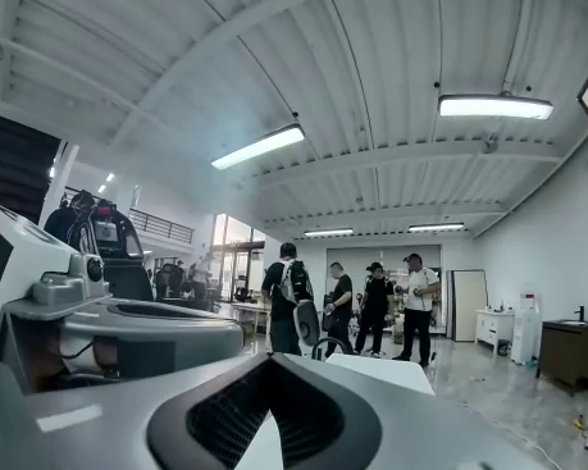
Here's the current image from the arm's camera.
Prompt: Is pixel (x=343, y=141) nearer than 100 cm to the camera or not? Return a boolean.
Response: false

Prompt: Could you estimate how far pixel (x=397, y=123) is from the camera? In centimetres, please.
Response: 179.0 cm

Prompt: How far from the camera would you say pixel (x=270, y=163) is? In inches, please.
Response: 103.4 in

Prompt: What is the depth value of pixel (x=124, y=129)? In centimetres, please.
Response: 154.2 cm

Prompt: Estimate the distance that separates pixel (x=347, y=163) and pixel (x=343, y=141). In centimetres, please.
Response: 26.5 cm

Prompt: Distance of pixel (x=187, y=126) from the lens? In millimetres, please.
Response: 1890 mm

